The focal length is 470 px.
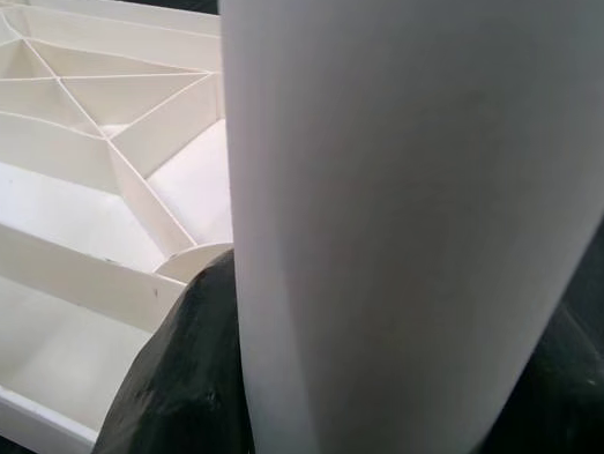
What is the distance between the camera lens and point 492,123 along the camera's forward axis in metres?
0.04

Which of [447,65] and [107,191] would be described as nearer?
[447,65]

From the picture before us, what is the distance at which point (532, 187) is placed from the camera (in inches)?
1.93

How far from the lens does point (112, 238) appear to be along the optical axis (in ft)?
0.62

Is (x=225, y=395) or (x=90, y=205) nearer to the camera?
(x=225, y=395)

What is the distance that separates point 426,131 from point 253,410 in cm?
4.3

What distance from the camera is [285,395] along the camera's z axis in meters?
0.06

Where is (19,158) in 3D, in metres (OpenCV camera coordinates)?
(-0.138, -0.033, 0.227)

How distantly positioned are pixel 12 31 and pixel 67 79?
164mm

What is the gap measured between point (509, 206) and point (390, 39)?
0.02 meters

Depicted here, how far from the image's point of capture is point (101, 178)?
0.710ft

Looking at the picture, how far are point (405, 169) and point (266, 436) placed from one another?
0.132 ft

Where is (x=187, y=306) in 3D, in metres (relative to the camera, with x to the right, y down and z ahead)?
(-0.016, 0.011, 0.067)

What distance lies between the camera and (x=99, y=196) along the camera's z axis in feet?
0.71

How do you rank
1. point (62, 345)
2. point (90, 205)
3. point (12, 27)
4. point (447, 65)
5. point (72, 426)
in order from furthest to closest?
point (12, 27) > point (90, 205) > point (62, 345) > point (72, 426) > point (447, 65)

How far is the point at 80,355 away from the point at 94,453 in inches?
4.05

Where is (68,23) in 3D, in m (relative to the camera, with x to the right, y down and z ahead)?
(-0.181, -0.158, 0.356)

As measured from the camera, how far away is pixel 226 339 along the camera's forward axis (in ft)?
0.20

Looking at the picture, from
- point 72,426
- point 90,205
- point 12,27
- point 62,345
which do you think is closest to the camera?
point 72,426

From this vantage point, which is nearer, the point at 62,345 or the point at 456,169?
the point at 456,169

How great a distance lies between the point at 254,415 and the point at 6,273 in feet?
0.49

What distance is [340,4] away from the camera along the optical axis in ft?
0.14

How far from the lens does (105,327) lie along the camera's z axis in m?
0.16
